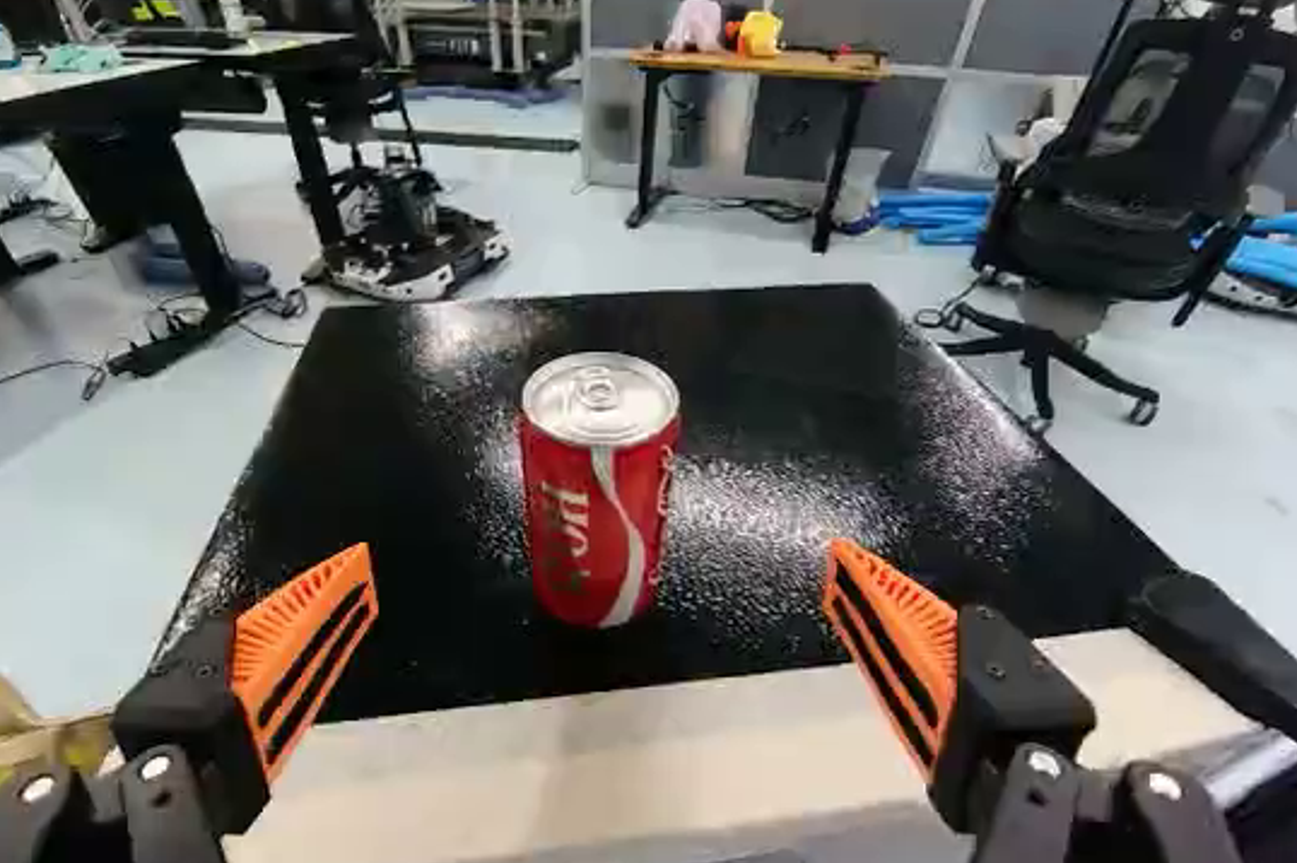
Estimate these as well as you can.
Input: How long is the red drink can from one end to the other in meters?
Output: That's around 0.1 metres.
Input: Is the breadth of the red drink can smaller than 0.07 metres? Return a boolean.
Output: true
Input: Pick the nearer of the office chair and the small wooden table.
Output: The office chair, I think.
